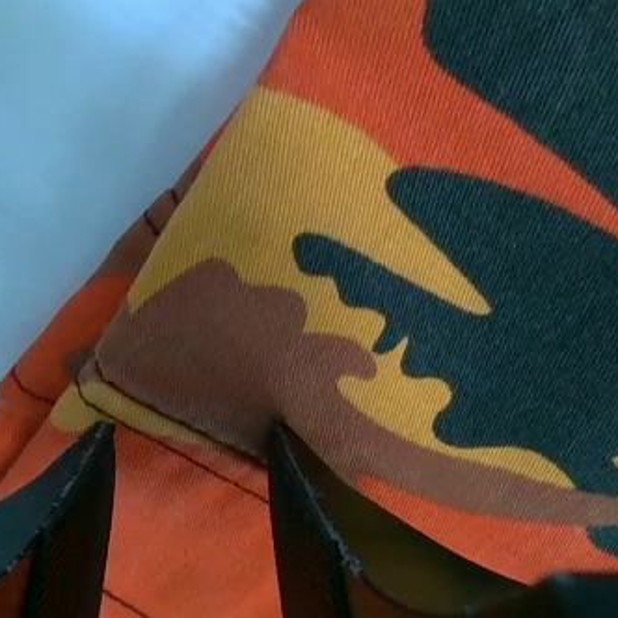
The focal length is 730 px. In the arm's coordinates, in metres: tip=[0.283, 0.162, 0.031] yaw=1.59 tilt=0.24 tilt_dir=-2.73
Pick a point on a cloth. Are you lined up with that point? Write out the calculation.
Cloth: pixel (479, 244)
Where the gripper would land: (188, 438)
Gap right in the image ≈ 0.048 m
Gap up in the image ≈ 0.046 m
Image right, in the arm's axes = (cos(yaw), sin(yaw)) = (cos(1.59), sin(1.59)) = (-0.019, 1.000)
Image up, in the arm's axes = (-sin(yaw), cos(yaw)) = (-1.000, -0.019)
Move = gap right × image right + gap up × image up = 0.048 × (-0.019, 1.000) + 0.046 × (-1.000, -0.019) = (-0.047, 0.047) m
Target = tip + move = (0.283, 0.162) + (-0.047, 0.047) = (0.236, 0.209) m
Distance to move = √((-0.047)² + 0.047²) = 0.066 m
Lined up (within 0.02 m)? 0.066 ≥ 0.02, so no
